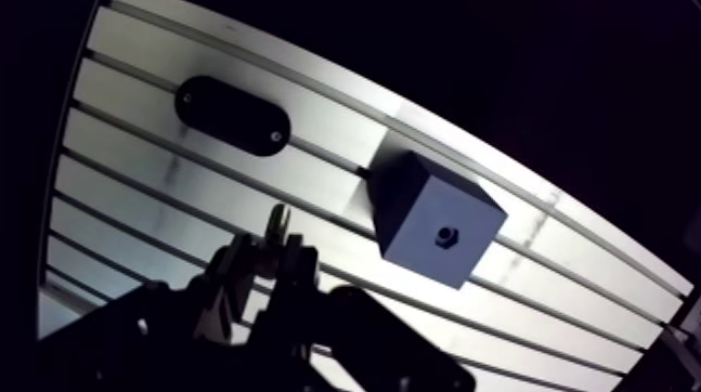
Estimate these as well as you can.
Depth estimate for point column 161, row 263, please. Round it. 38 cm.
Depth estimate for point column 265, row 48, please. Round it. 32 cm.
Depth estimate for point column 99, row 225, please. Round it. 37 cm.
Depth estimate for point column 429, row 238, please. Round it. 31 cm.
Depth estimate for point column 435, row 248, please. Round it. 31 cm.
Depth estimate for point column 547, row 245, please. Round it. 40 cm.
